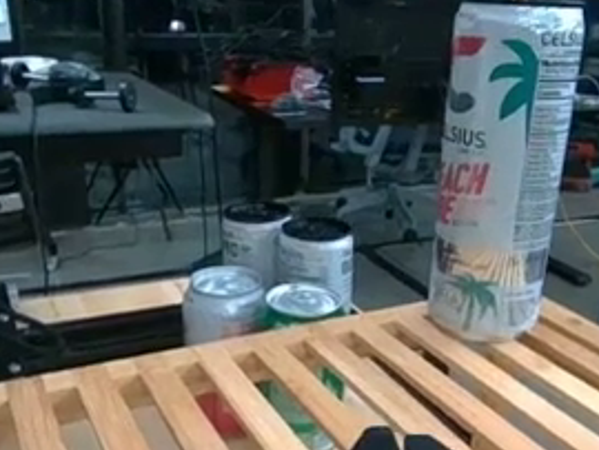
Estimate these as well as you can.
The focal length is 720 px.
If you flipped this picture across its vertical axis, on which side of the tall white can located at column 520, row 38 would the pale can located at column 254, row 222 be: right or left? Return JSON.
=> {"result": "right"}
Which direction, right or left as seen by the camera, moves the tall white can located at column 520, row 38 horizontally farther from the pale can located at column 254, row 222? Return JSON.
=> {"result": "right"}
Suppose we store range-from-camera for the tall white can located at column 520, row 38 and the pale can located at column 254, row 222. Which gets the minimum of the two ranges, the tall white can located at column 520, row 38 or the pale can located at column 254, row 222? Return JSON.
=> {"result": "the tall white can"}
